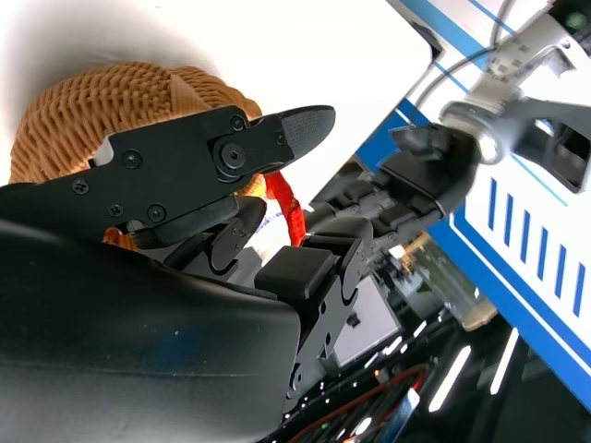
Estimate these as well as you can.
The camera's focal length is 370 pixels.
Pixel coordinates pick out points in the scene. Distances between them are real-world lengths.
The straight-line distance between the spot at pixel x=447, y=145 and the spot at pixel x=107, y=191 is thirty-three centimetres.
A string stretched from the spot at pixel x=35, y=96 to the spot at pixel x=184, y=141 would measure twenty-two centimetres.
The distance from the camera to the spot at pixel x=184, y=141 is eight centimetres.
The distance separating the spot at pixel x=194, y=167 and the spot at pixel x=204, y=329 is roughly three centimetres.
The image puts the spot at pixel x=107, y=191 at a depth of seven centimetres.
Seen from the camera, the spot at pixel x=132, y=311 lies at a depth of six centimetres.
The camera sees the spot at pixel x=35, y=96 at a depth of twenty-three centimetres.
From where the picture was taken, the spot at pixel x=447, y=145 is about thirty-four centimetres away.
